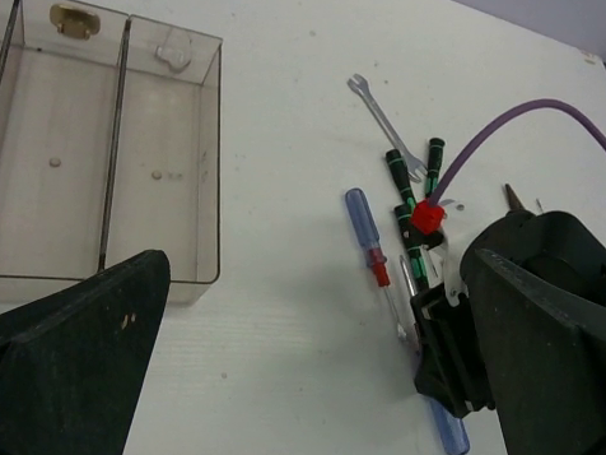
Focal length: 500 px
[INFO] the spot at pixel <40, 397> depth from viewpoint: 9.0 centimeters.
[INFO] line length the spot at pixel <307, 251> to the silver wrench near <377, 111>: 20.6 centimeters.
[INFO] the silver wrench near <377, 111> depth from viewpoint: 57.0 centimeters.
